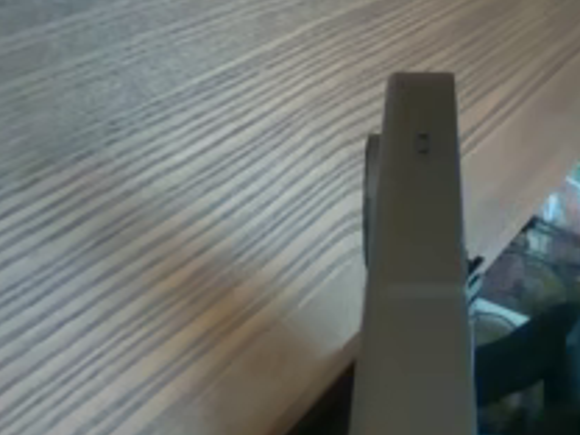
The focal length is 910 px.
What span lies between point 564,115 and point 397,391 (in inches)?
27.56

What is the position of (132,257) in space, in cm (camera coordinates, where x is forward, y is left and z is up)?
(32.1, 5.2, -1.3)

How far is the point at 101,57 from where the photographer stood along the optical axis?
10.69 inches

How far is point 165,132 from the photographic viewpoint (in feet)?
1.014

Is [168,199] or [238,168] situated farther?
[238,168]

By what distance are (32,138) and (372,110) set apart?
0.205m

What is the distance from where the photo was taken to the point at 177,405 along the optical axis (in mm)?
381

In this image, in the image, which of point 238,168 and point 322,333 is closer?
point 238,168

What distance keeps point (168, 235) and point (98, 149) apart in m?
0.057

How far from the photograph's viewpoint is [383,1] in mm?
399

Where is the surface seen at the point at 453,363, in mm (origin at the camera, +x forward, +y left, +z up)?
(77, -14, -13)

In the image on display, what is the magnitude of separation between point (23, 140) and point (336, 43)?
0.525ft

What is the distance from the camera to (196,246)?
0.351m

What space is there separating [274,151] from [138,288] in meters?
0.082

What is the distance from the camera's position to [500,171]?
25.24 inches

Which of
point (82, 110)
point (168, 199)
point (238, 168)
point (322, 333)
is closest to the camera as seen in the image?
point (82, 110)

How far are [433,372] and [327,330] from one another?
408 millimetres

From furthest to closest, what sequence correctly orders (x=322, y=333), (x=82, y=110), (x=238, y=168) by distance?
1. (x=322, y=333)
2. (x=238, y=168)
3. (x=82, y=110)

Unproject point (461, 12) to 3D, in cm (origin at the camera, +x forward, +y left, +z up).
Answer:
(47.9, -9.4, 11.1)

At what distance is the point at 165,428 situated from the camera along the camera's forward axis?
0.382 m

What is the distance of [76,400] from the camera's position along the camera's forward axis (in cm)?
32.4

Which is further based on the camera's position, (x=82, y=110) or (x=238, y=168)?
(x=238, y=168)

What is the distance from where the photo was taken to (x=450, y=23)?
0.469 m
